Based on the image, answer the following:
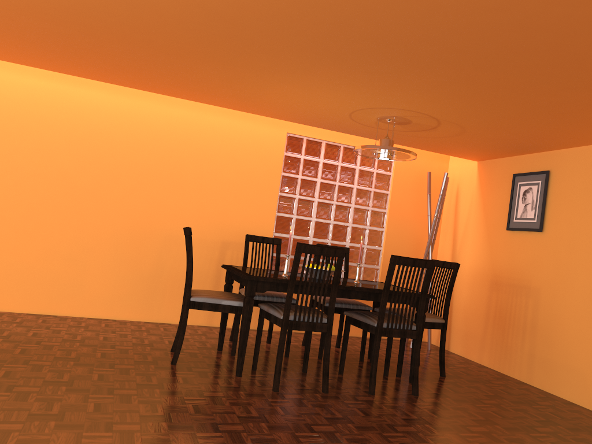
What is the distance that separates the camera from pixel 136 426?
2.03m

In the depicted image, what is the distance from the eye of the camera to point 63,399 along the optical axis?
2206 mm

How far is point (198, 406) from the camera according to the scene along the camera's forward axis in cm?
234

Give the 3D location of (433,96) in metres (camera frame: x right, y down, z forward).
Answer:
(0.77, -0.71, 2.88)

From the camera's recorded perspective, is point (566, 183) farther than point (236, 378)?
Yes

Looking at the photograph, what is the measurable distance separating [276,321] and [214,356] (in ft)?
2.13

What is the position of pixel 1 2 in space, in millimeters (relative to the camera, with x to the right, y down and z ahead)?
(-1354, -1009, 2357)

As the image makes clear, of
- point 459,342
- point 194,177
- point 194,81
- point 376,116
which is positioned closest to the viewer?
point 194,81

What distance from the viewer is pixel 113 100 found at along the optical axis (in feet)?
13.0

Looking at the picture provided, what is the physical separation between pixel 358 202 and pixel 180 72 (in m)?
2.17

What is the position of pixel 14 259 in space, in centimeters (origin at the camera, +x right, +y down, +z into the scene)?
(-207, 28, 377)

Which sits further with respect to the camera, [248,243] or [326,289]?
[248,243]

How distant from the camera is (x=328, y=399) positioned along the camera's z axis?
270 cm

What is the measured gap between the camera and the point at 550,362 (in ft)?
11.7

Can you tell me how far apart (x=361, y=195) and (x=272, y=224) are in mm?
894

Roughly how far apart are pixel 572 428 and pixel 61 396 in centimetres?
260

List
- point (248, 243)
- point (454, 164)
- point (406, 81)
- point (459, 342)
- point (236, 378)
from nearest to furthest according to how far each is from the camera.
1. point (406, 81)
2. point (236, 378)
3. point (248, 243)
4. point (459, 342)
5. point (454, 164)

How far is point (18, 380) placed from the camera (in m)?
2.37

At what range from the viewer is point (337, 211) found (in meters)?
4.63

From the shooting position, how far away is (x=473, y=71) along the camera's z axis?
2.42 metres

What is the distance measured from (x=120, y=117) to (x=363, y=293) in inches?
92.0

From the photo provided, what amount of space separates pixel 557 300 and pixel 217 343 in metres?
2.40

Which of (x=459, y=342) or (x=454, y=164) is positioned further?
(x=454, y=164)
